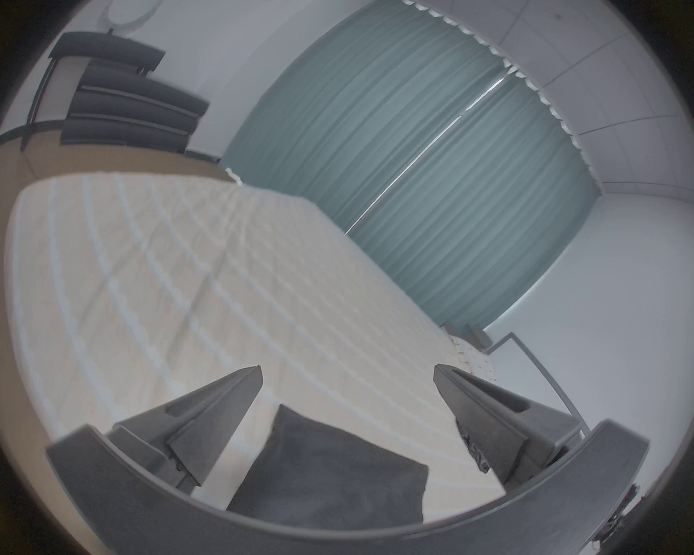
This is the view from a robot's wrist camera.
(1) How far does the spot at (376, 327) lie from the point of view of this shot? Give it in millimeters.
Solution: ~603 millimeters
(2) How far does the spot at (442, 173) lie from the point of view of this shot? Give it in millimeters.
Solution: ~1341 millimeters
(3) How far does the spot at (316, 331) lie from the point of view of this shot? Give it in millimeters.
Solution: ~392 millimeters
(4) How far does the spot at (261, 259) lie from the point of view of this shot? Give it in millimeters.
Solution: ~423 millimeters
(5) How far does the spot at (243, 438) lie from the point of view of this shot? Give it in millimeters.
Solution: ~157 millimeters
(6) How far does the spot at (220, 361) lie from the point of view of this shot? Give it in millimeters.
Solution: ~206 millimeters
